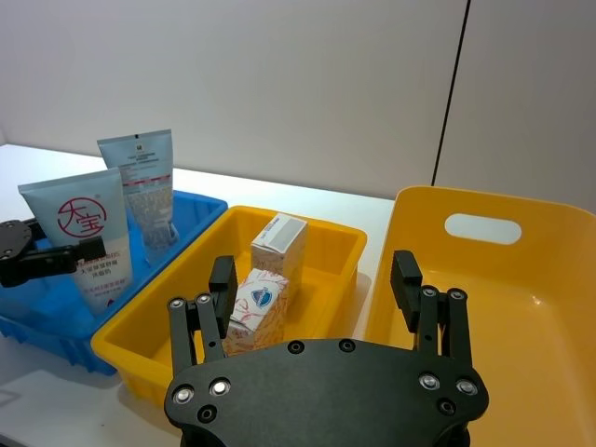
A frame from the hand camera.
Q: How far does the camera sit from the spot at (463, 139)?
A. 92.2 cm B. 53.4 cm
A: B
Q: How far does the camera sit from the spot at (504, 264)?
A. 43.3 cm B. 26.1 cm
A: A
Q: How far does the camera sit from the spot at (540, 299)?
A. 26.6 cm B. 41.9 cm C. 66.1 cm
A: B
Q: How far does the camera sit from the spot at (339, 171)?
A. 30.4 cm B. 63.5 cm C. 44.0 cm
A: B
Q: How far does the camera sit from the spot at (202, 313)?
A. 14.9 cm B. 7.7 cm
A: A
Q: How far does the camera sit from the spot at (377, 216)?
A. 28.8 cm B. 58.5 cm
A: B
